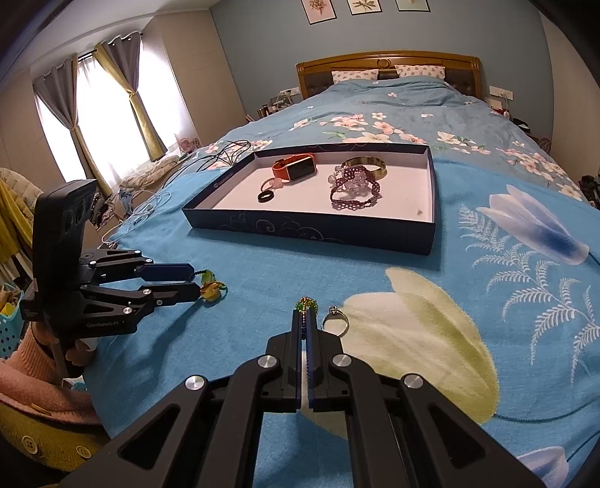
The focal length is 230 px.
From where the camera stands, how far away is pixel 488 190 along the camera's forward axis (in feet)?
0.67

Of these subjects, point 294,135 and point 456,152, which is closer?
point 456,152

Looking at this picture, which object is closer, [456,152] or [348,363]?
[348,363]

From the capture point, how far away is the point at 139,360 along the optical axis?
157 mm

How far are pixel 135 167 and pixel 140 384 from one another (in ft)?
8.86

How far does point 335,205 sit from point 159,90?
285.1 cm

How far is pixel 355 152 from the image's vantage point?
0.31 m

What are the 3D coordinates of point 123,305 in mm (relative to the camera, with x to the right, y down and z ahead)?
(-136, 35, 135)

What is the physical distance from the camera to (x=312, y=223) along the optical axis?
0.652 feet

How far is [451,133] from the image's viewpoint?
24.87 inches

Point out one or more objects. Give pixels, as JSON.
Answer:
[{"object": "silver ring", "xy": [336, 322]}, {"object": "green beaded ring", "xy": [306, 302]}]

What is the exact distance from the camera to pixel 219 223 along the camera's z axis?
26.3 cm

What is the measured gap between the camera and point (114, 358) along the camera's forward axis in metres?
0.16

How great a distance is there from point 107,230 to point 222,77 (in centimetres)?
219.0

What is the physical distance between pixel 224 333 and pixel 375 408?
0.14 metres

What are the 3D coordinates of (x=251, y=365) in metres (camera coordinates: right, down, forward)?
(-0.018, 0.037, 0.075)

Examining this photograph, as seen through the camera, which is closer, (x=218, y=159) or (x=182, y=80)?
(x=218, y=159)

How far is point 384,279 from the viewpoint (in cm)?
16.5
